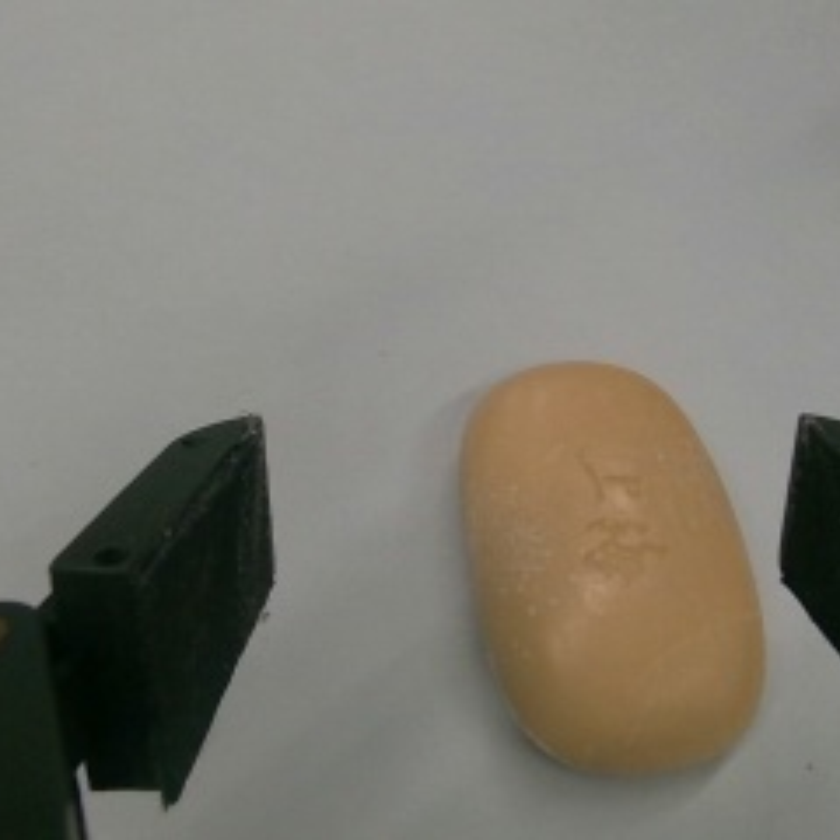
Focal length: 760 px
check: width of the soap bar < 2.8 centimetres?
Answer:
Nope
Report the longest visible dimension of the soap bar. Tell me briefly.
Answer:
It's about 8.8 centimetres long.
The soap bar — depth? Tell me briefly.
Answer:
Roughly 14.5 centimetres.
